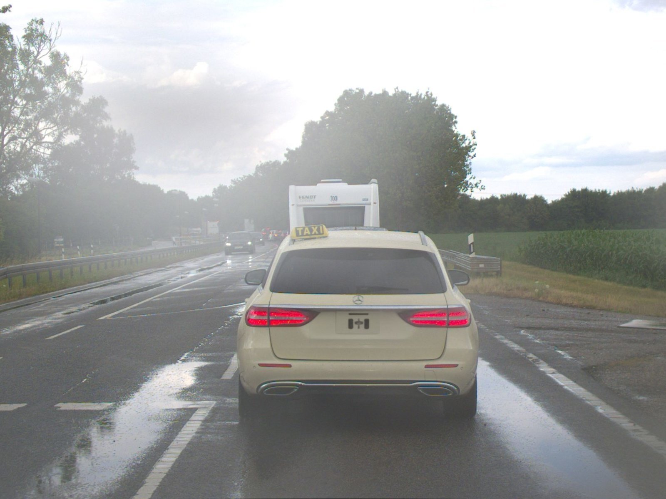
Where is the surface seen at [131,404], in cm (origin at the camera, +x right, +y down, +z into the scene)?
(-178, 136, 1260)

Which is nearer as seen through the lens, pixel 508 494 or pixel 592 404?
pixel 508 494

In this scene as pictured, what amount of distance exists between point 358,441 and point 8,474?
8.14ft

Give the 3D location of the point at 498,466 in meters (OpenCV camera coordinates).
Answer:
(1.09, 1.43, 9.45)

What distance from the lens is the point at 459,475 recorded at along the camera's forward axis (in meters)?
9.56

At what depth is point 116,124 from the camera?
6185 cm

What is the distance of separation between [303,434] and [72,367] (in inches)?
257

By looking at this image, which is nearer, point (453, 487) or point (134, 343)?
point (453, 487)

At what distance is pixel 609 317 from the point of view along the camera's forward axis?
2507 centimetres

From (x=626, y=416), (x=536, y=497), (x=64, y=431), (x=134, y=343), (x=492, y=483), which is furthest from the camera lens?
(x=134, y=343)

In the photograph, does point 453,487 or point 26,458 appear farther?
point 26,458

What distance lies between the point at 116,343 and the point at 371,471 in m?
10.3

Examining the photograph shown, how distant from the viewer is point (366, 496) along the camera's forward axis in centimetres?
822

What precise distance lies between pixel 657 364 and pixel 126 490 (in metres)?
9.46

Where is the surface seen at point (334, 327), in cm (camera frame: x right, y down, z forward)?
(1, 55, 998)

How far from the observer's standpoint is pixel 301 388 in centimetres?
1000

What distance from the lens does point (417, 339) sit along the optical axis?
10.1m

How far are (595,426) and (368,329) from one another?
7.31 feet

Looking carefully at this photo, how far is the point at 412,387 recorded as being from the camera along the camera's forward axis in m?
9.97

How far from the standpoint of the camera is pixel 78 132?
63688 mm

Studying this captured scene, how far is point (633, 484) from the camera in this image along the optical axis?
856 centimetres

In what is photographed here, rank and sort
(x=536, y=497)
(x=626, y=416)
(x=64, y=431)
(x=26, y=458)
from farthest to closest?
(x=626, y=416) → (x=64, y=431) → (x=26, y=458) → (x=536, y=497)

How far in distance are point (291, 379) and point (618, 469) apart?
2.32 m
